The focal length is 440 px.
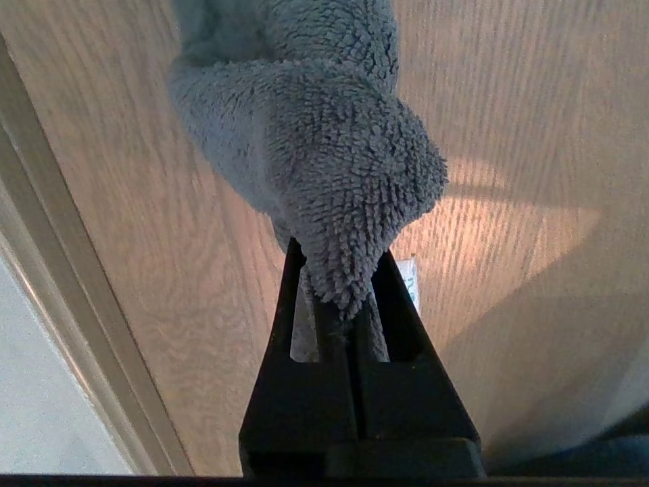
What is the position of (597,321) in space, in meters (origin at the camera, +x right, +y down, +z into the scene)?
(0.254, 0.073, 0.425)

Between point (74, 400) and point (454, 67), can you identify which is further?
point (74, 400)

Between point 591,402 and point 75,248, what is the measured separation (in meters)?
0.538

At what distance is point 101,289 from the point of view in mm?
360

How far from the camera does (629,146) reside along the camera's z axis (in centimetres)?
32.4

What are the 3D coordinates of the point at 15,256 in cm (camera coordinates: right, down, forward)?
(-20.0, 0.9, 27.2)

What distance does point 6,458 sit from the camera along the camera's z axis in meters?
0.271

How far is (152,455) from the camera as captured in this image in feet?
1.495

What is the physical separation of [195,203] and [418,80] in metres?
0.180

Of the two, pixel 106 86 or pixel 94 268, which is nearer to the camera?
pixel 106 86

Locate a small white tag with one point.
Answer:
(410, 281)

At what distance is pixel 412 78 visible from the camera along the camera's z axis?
288mm

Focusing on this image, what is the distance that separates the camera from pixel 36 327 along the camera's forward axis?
0.983 feet

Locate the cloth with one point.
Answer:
(310, 134)

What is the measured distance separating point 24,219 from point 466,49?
29.9 cm

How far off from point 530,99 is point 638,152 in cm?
9.6

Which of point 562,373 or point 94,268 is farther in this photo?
point 562,373

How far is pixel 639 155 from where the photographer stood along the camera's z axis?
0.329 m

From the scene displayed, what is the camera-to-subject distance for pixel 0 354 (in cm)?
26.6

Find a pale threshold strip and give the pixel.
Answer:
(34, 224)
